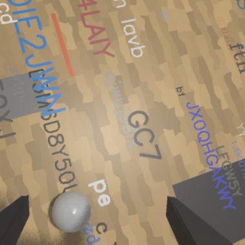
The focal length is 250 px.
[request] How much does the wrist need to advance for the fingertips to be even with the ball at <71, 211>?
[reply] The ball at <71, 211> is 8.2 cm ahead.
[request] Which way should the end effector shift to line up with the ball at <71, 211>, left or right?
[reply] My answer: left.
